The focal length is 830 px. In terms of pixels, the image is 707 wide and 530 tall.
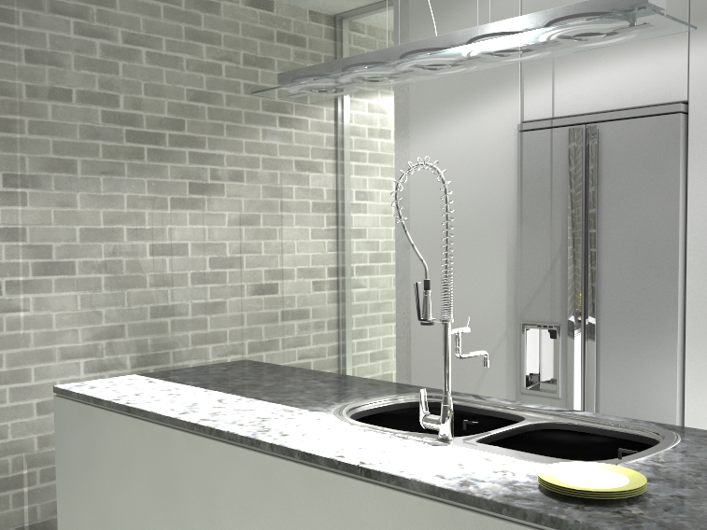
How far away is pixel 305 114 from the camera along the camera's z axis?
5377 mm

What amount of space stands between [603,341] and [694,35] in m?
1.26

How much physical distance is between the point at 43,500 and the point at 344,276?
236 centimetres

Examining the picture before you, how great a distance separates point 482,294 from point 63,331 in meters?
2.13

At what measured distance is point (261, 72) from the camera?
5.11 metres

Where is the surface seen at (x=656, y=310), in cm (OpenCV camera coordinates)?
(121, 18, 334)

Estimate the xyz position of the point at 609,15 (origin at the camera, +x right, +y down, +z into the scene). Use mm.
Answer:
(621, -606, 2047)

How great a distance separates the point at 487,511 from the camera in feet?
5.48

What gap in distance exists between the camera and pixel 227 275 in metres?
4.94

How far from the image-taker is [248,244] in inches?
199

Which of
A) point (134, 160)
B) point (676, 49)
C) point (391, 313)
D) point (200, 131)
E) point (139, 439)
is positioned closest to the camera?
point (139, 439)

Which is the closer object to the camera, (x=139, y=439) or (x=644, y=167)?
(x=139, y=439)

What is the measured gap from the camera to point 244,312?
5.03 meters

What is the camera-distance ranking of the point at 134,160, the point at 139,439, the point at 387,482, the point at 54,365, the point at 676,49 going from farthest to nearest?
the point at 134,160 → the point at 54,365 → the point at 676,49 → the point at 139,439 → the point at 387,482

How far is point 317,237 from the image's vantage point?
546 centimetres

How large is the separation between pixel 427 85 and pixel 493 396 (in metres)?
1.57

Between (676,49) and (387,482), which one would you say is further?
(676,49)

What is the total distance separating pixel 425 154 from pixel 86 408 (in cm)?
215

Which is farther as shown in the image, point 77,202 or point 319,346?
point 319,346

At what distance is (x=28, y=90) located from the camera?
407 centimetres

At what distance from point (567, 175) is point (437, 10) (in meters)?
1.13

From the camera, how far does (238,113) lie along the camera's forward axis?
196 inches

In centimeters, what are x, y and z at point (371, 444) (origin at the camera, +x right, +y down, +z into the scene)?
(5, 46, 211)
